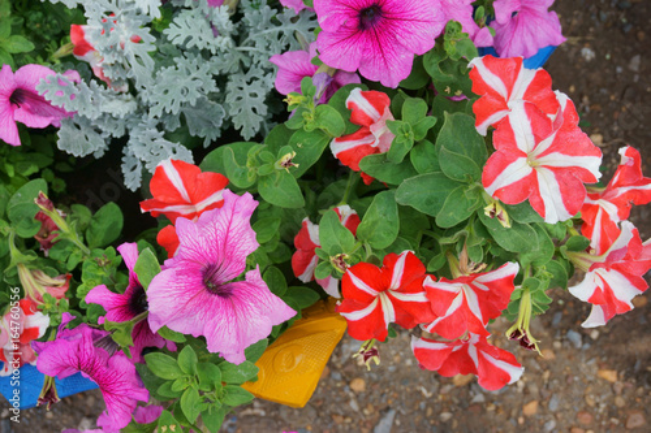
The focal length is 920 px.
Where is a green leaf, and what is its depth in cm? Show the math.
Location: (461, 148)
Opposite edges: (455, 113), (468, 180)
Apparent span = √((468 - 455)² + (180 - 113)²) = 68 px
Physical span ≈ 3.8 cm
Depth = focal length × physical span / apparent span = 920 × 3.8 / 68 = 51.4 cm
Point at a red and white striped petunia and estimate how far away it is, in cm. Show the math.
Location: (542, 161)
Opposite edges: (513, 104), (573, 215)
Apparent span = √((573 - 513)² + (215 - 104)²) = 126 px
Physical span ≈ 6.4 cm
Depth = focal length × physical span / apparent span = 920 × 6.4 / 126 = 46.7 cm
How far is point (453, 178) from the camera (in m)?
0.50
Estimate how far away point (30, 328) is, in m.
0.61
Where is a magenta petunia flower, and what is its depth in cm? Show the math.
Location: (214, 285)
Opposite edges: (221, 355), (224, 190)
Apparent span = √((224 - 221)² + (355 - 190)²) = 165 px
Physical span ≈ 9.0 cm
Depth = focal length × physical span / apparent span = 920 × 9.0 / 165 = 50.2 cm
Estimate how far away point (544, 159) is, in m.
0.48
